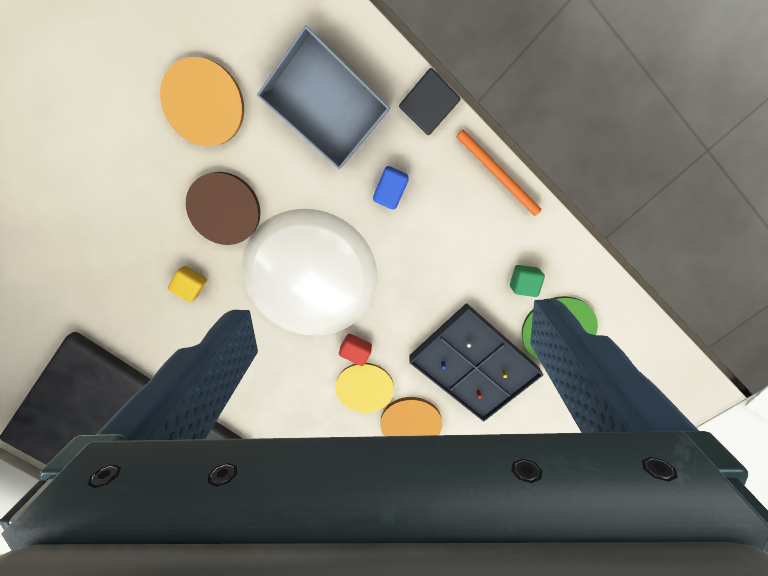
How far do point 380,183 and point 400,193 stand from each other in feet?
0.089

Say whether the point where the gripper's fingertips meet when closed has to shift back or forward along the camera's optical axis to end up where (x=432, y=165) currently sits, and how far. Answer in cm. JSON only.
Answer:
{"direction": "forward", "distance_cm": 34.5}

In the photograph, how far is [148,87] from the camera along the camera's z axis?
48.2cm

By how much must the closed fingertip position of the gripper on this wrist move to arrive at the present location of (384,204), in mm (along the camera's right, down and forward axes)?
(-2, -118, 337)

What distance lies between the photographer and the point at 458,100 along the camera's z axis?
469 mm

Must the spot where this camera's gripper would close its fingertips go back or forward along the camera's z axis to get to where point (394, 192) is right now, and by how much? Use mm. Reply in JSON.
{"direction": "forward", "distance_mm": 331}

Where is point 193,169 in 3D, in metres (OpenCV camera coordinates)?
(-0.243, -0.151, 0.517)

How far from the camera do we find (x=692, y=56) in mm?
1109

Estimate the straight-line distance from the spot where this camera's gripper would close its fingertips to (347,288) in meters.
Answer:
0.400

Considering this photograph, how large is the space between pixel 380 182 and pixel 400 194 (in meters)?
0.028

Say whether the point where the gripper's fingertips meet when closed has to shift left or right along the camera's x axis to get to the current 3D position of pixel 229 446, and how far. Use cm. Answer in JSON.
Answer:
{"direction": "left", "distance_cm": 3.1}

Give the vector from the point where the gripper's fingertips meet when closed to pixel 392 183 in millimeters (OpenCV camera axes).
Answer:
(8, -142, 327)

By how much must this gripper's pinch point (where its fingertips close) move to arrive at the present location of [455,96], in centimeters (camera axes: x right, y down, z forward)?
(8.0, -23.6, 30.4)

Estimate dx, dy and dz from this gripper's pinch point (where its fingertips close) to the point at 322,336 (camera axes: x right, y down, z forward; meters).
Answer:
(-0.094, 0.057, 0.444)

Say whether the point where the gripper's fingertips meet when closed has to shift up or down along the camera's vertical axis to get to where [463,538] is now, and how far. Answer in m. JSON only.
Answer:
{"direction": "down", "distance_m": 0.020}

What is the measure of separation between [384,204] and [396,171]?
0.042 metres

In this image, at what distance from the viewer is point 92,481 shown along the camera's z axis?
0.224 feet

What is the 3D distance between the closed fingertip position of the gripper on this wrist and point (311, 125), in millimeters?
395

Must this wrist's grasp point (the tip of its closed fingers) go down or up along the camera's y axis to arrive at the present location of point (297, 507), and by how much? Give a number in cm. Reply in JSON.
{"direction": "down", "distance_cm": 1.8}

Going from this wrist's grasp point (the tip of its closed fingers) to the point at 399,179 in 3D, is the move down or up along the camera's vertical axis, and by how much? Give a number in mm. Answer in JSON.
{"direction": "up", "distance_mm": 146}
